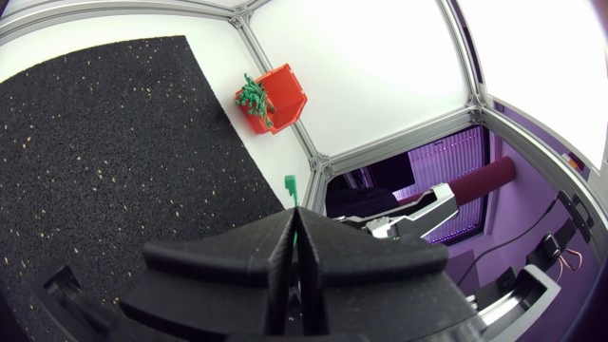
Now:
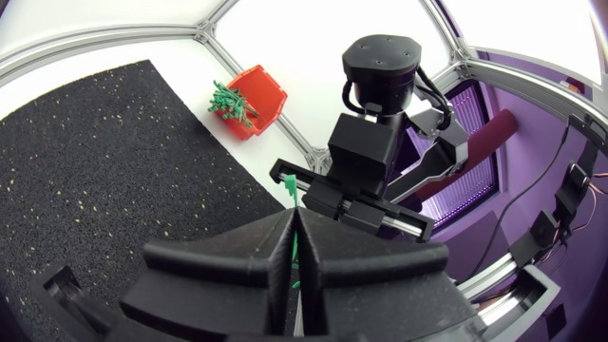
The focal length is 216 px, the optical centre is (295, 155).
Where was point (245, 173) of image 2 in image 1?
[255, 167]
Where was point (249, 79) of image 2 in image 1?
[275, 76]
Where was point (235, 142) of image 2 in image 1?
[250, 134]
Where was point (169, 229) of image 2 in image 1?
[180, 210]
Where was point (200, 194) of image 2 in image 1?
[213, 181]
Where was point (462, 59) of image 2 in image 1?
[478, 104]
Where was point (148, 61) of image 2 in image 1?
[184, 37]
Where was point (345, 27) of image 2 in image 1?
[377, 47]
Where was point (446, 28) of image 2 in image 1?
[471, 70]
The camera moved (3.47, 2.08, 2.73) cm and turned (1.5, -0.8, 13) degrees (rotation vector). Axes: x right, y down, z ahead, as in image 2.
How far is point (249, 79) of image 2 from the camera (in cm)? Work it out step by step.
In image 1: (275, 76)
Lens distortion: small
Corrected for the turn = (275, 76) rotated by (-1.5, 0.8, -13) degrees = (262, 89)
Disparity in x = 262 - 249 = 13 px
Pixels from centre = 262 - 295 = -33 px
Depth = (focal length * move right - pixels from centre * move ahead) / disparity = (216 * 3.47 - (-33) * 2.73) / 13 = (749.52 - (-90.09)) / 13 = 839.61 / 13 = 64.6 cm
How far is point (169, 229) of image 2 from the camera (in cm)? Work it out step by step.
In image 1: (180, 210)
Lens distortion: too large to triangulate
Estimated depth ≈ 25.7 cm
